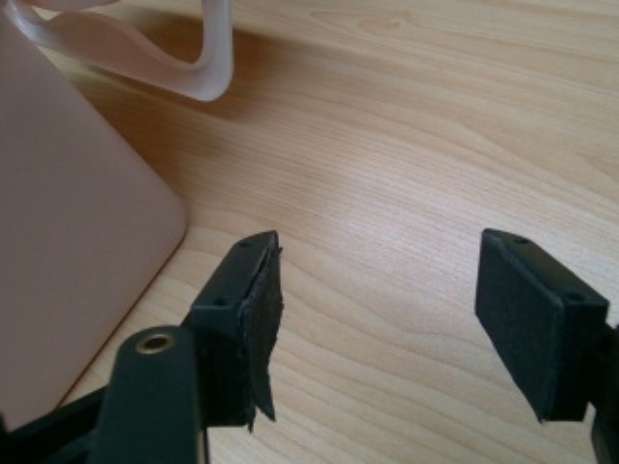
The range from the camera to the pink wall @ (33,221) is 16.1 cm.
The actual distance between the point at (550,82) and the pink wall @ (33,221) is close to 24.9 cm.
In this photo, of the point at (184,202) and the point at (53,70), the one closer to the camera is the point at (53,70).
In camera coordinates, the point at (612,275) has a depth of 16.3 cm.
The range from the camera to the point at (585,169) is 18.8 cm.
